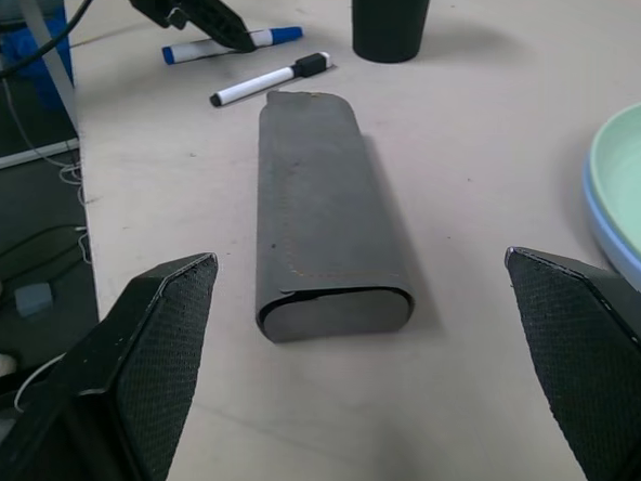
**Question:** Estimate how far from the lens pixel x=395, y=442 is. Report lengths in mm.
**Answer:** It's roughly 150 millimeters from the lens.

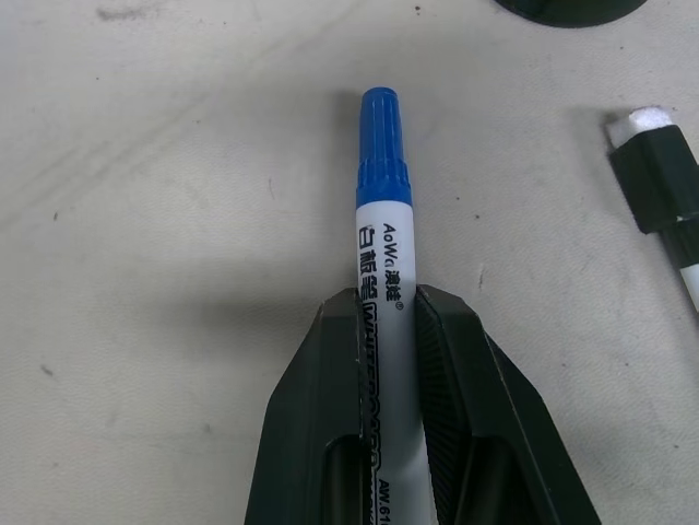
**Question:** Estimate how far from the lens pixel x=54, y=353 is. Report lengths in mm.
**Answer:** It's roughly 99 millimeters from the lens.

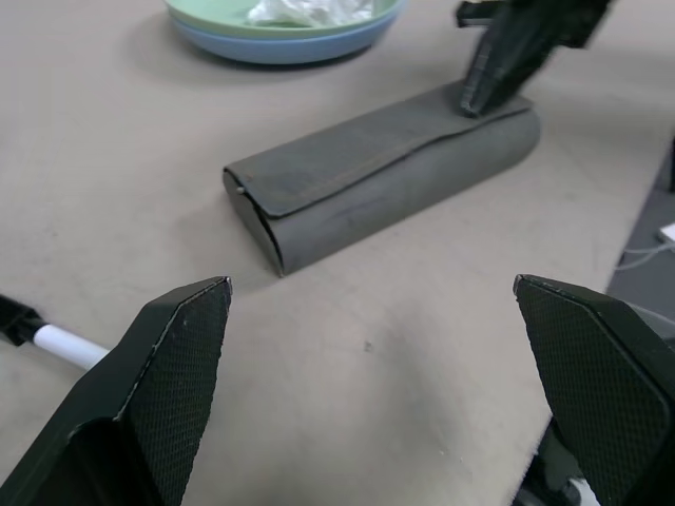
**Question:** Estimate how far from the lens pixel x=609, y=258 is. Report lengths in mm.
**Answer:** It's roughly 185 millimeters from the lens.

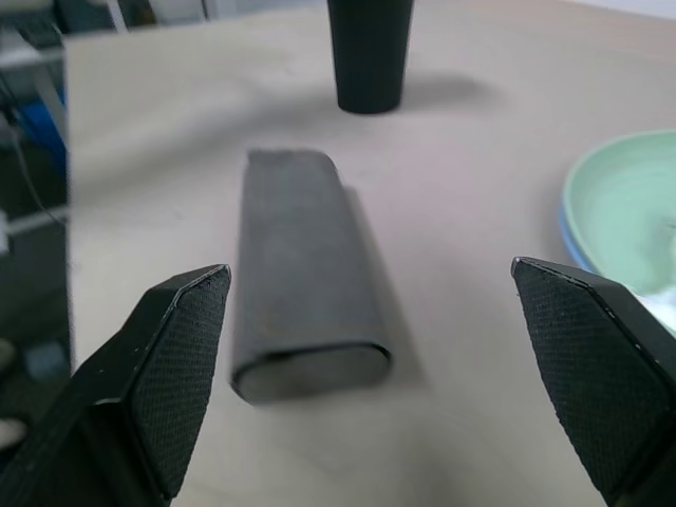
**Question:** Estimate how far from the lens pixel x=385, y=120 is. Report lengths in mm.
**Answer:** It's roughly 365 millimeters from the lens.

